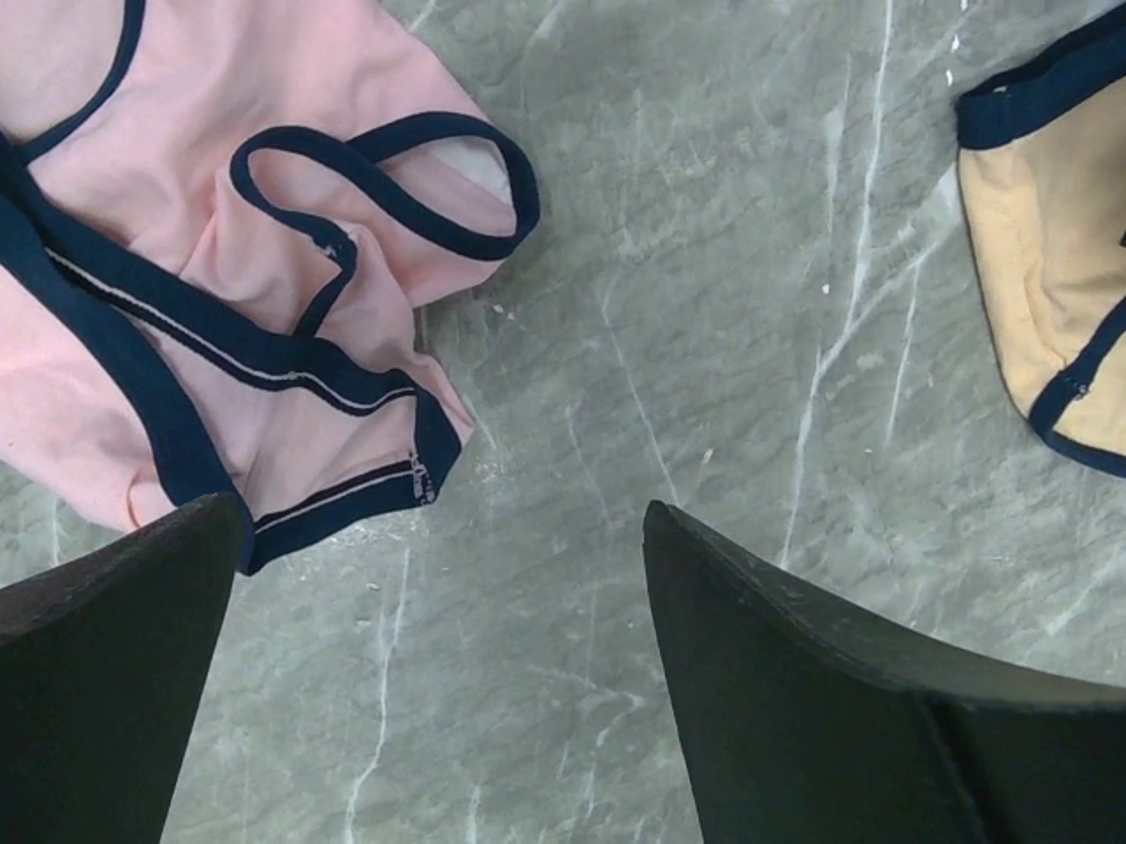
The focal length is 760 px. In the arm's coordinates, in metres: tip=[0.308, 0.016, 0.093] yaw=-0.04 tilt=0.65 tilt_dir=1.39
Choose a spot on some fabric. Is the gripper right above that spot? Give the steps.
Fabric: pixel (122, 211)
Where the gripper would land: (422, 428)
Gap right in the picture ≈ -0.074 m
Gap up in the picture ≈ 0.058 m
Picture right, in the arm's axes = (cos(yaw), sin(yaw)) = (cos(-0.04), sin(-0.04)) = (0.999, -0.040)
Picture up, in the arm's axes = (-sin(yaw), cos(yaw)) = (0.040, 0.999)
Move = gap right × picture right + gap up × picture up = -0.074 × (0.999, -0.040) + 0.058 × (0.040, 0.999) = (-0.072, 0.061) m
New position = tip + move = (0.308, 0.016) + (-0.072, 0.061) = (0.236, 0.077) m
Distance to move = √((-0.072)² + 0.061²) = 0.094 m
Lined up (within 0.02 m)? 0.094 ≥ 0.02, so no
